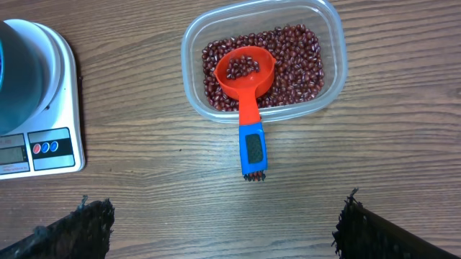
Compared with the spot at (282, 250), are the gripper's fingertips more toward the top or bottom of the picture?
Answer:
top
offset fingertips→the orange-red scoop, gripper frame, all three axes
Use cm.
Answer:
1.6 to the right, 1.0 up and 15.8 forward
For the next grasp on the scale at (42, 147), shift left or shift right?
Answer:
left
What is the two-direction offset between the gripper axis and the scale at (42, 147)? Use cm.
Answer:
26.4 to the left and 8.8 down
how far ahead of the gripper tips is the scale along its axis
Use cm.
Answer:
21.2
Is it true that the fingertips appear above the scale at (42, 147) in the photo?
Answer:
no
